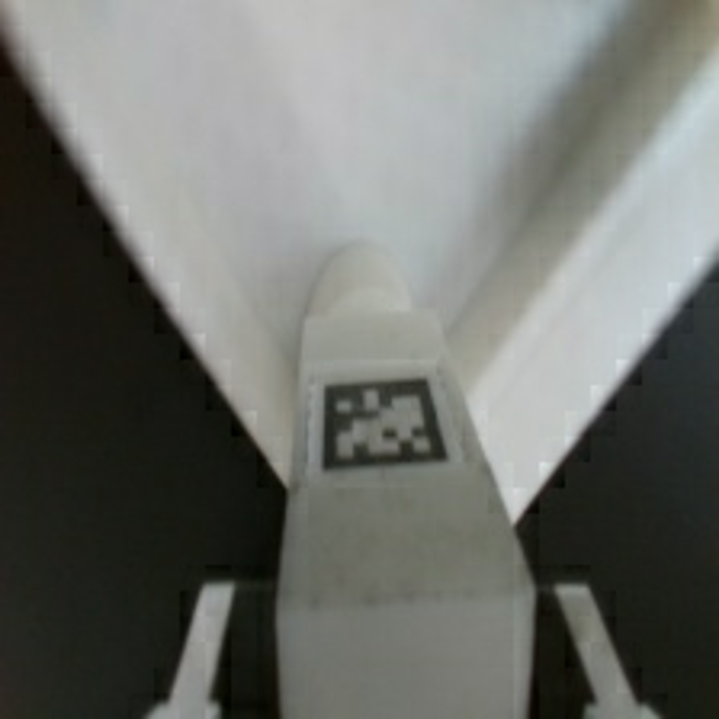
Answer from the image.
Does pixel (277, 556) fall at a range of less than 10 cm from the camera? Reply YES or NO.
NO
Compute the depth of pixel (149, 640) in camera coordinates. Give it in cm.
It's about 17.0 cm away.
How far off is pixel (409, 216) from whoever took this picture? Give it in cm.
It's 14.9 cm away.
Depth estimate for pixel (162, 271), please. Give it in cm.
Depth: 11.9 cm.
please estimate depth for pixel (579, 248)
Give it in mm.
128 mm or so.
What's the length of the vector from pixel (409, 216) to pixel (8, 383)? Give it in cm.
Best guess: 12.0 cm.
